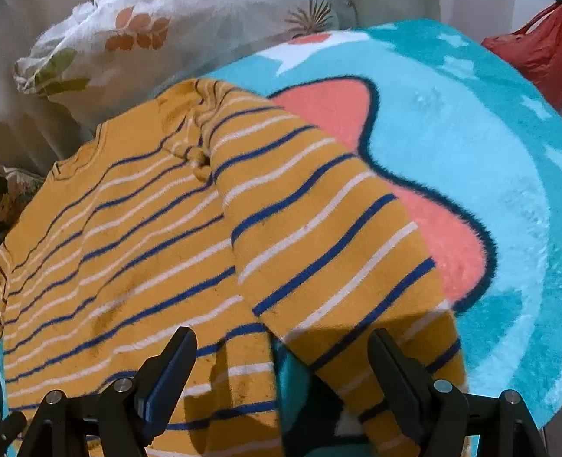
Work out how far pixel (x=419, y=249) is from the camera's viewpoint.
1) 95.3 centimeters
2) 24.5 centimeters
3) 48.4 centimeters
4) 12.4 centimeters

4) 12.4 centimeters

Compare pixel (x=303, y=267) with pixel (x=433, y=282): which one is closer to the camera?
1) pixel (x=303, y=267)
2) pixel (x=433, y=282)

2) pixel (x=433, y=282)

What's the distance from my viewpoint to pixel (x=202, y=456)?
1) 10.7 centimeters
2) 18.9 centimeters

1) 10.7 centimeters

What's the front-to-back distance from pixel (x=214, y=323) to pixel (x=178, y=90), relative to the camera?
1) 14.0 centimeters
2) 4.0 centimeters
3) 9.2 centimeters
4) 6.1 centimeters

1) 14.0 centimeters

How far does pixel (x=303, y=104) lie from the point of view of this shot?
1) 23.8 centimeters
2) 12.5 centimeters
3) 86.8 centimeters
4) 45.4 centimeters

1) 23.8 centimeters

